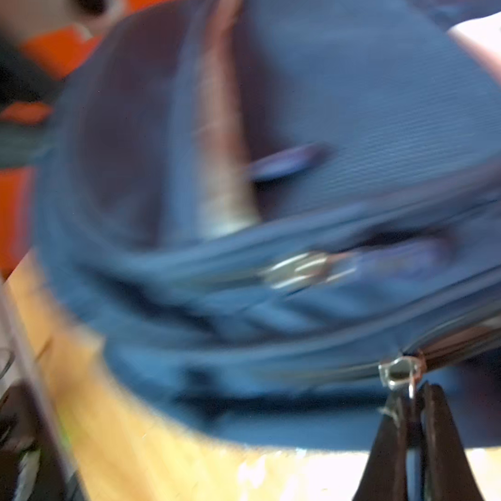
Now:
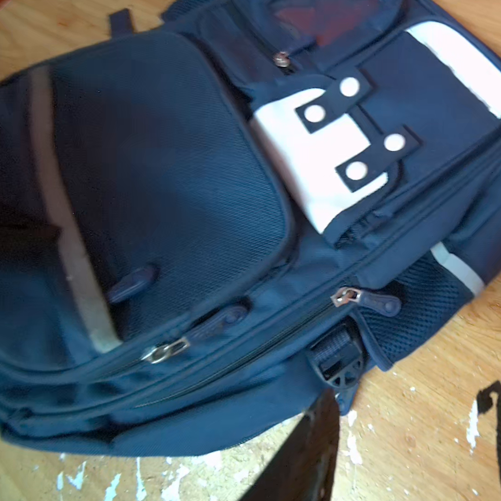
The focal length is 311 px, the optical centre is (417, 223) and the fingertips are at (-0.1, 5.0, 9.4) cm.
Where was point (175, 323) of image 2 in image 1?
[338, 338]
